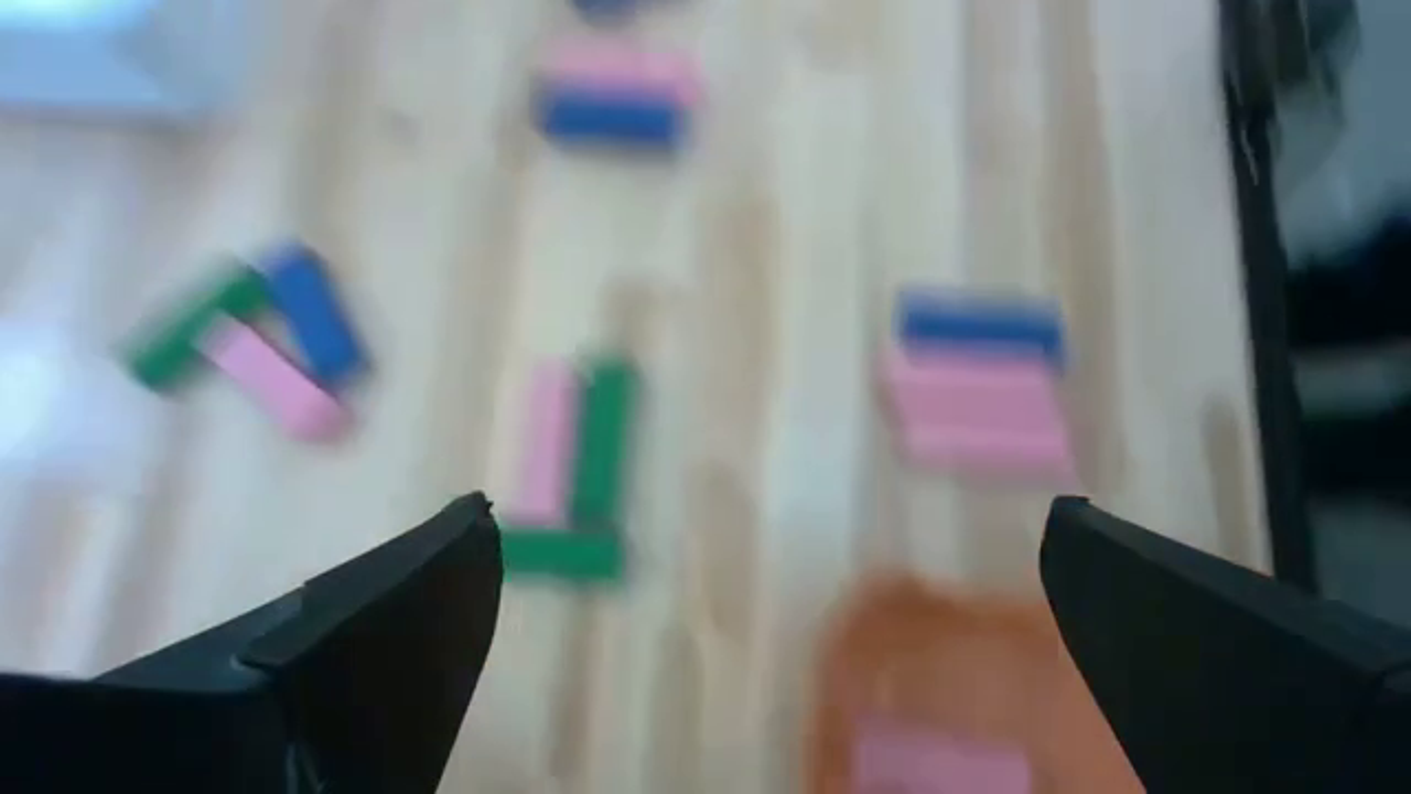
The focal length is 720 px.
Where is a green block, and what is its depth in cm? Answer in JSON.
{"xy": [159, 351], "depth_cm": 35.1}
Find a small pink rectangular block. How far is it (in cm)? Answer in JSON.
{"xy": [913, 762], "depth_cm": 30.6}
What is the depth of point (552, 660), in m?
0.33
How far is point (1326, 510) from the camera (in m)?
0.33
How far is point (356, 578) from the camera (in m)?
0.08
